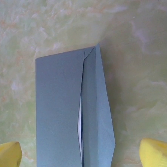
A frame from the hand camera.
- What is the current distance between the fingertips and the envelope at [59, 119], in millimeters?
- 131mm
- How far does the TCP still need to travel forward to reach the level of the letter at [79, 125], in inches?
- 3.7in
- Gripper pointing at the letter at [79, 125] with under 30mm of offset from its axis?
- no
